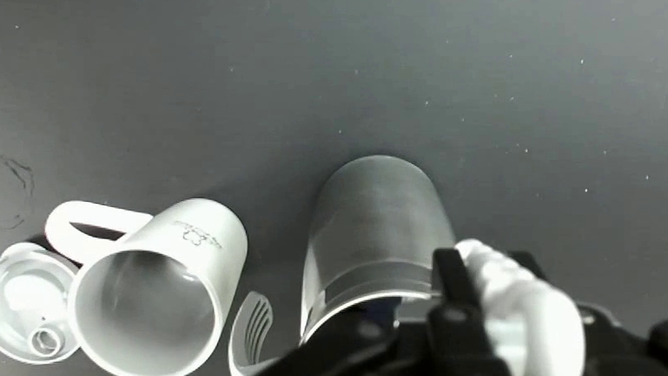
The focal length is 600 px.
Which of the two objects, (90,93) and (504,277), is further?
(90,93)

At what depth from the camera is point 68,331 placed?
1.549ft

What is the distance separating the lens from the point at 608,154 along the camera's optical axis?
43.6 cm

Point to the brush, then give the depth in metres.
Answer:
(556, 345), 0.116 metres

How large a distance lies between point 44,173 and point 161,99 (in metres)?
0.104

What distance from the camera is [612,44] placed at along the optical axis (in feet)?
1.368

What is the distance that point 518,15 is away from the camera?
0.416 meters

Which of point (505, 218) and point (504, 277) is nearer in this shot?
point (504, 277)

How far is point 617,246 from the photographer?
454 mm

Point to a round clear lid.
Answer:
(30, 303)

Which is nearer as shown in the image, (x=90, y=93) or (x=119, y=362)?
(x=119, y=362)

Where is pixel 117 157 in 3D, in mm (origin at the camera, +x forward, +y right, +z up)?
(453, -156, 22)

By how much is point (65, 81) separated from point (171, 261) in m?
0.146

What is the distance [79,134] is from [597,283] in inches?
15.96

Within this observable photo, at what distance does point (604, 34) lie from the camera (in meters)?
0.416

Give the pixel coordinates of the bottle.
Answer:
(378, 213)

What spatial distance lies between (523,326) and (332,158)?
1.079ft

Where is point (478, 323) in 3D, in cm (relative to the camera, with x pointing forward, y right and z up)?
(12.2, 3.0, -2.8)

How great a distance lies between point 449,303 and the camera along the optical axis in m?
0.133

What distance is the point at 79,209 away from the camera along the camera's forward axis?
1.268ft
